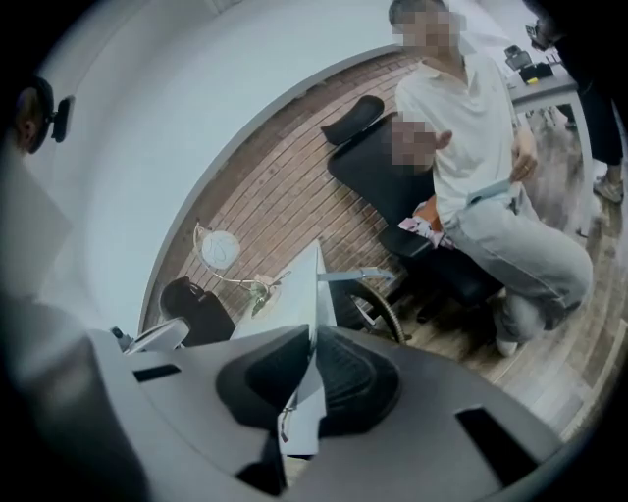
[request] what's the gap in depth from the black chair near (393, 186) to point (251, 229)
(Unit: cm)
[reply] Around 20.8 centimeters deeper.
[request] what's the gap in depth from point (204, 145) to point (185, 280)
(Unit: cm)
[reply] Around 11.0 centimeters deeper.
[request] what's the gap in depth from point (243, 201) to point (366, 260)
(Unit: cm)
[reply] Around 13.3 centimeters deeper.
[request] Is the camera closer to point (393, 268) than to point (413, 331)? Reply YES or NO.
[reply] NO.
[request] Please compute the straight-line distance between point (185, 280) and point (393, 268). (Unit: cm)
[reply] It comes to 129.7 centimeters.
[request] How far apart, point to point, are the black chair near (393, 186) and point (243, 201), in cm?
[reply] About 80.4 centimeters, straight-line.
